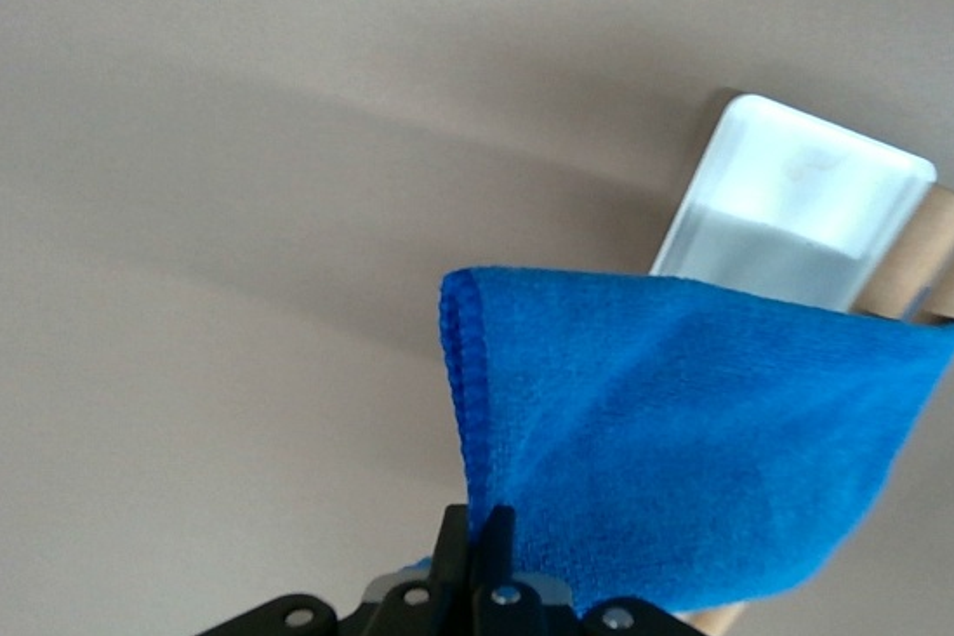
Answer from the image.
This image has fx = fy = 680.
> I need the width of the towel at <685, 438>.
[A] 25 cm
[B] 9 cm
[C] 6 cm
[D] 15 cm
[B]
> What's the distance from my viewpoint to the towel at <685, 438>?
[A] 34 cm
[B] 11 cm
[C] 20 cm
[C]
